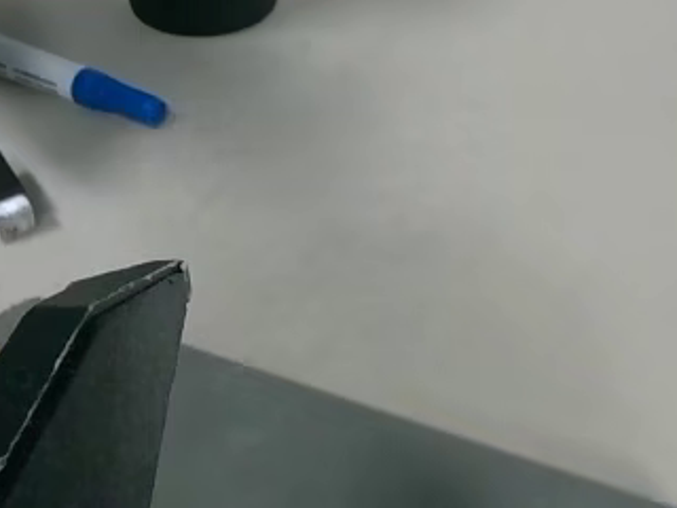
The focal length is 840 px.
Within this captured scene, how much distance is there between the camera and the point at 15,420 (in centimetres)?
6.7

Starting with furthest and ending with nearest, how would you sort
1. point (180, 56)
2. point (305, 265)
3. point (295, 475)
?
point (180, 56)
point (305, 265)
point (295, 475)

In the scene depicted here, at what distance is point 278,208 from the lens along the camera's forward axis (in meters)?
0.232

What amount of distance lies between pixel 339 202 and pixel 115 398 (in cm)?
15.7

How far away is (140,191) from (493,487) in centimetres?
12.8

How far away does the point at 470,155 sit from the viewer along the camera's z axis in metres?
0.251

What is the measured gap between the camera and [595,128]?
0.262 m

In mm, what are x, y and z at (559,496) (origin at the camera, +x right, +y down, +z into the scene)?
(42, 46, 162)

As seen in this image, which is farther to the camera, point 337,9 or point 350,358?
point 337,9

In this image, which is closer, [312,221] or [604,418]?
[604,418]

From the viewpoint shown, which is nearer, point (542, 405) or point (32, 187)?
point (542, 405)

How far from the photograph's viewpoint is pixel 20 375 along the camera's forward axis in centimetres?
7.1

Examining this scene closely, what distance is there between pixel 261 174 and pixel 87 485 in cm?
17.2

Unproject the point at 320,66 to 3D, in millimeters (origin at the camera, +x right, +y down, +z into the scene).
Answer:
(-6, -64, 284)

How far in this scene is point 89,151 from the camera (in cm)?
24.8

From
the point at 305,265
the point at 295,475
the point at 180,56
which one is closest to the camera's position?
the point at 295,475

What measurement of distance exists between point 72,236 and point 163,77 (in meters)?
0.076

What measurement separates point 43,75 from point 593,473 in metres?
0.200

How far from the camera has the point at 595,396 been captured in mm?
186

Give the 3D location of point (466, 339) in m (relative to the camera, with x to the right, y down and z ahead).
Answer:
(0.031, 0.020, 0.200)

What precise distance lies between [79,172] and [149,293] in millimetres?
161

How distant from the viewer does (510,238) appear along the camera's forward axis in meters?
0.226

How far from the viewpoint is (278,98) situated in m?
0.269
